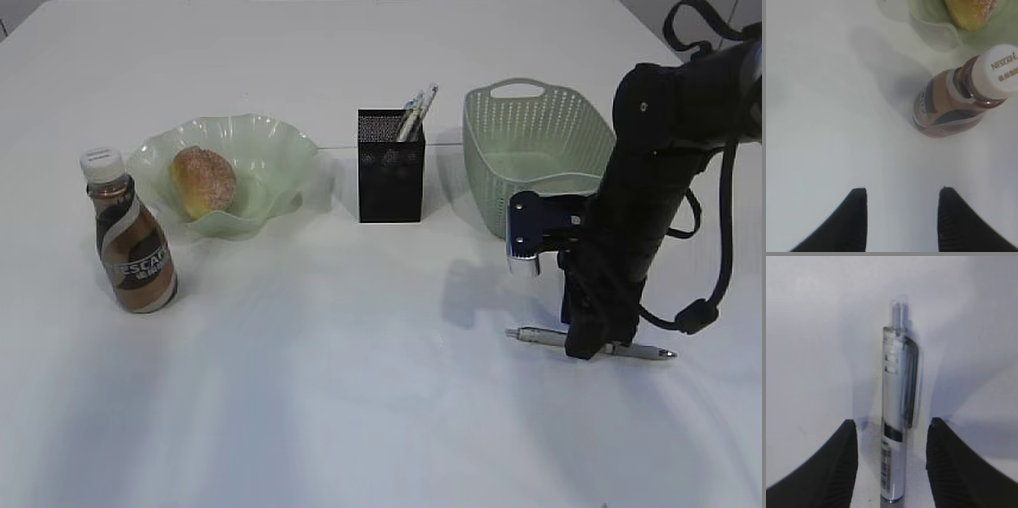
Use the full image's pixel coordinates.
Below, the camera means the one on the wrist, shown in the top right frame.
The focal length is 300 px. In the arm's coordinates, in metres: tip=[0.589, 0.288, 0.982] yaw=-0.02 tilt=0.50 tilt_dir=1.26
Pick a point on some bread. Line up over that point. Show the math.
Bread: at (970, 5)
Spot straight below the gripper: (870, 180)
Error right in the image ≈ 0.095 m
Error up in the image ≈ 0.182 m
Image right, in the arm's axes = (cos(yaw), sin(yaw)) = (cos(-0.02), sin(-0.02)) = (1.000, -0.020)
Image up, in the arm's axes = (-sin(yaw), cos(yaw)) = (0.020, 1.000)
Move = error right × image right + error up × image up = 0.095 × (1.000, -0.020) + 0.182 × (0.020, 1.000) = (0.099, 0.180) m
Goal = tip + move = (0.589, 0.288) + (0.099, 0.180) = (0.688, 0.468) m
Length of the move = √(0.099² + 0.180²) = 0.205 m
Already lined up (within 0.02 m)? 0.205 ≥ 0.02, so no
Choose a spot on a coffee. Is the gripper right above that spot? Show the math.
Coffee: at (958, 105)
Spot straight below the gripper: (870, 180)
Error right in the image ≈ 0.058 m
Error up in the image ≈ 0.064 m
Image right, in the arm's axes = (cos(yaw), sin(yaw)) = (cos(-0.02), sin(-0.02)) = (1.000, -0.020)
Image up, in the arm's axes = (-sin(yaw), cos(yaw)) = (0.020, 1.000)
Move = error right × image right + error up × image up = 0.058 × (1.000, -0.020) + 0.064 × (0.020, 1.000) = (0.059, 0.063) m
Goal = tip + move = (0.589, 0.288) + (0.059, 0.063) = (0.648, 0.351) m
Length of the move = √(0.059² + 0.063²) = 0.086 m
Lined up (within 0.02 m)? 0.086 ≥ 0.02, so no
